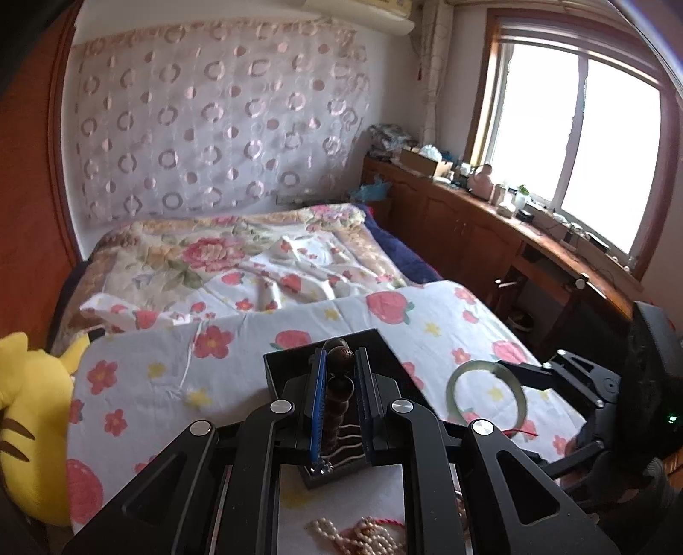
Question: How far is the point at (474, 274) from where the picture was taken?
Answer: The point at (474, 274) sits about 139 cm away.

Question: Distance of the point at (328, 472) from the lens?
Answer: That's 16 cm.

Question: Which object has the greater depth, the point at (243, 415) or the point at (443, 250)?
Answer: I'd go with the point at (443, 250).

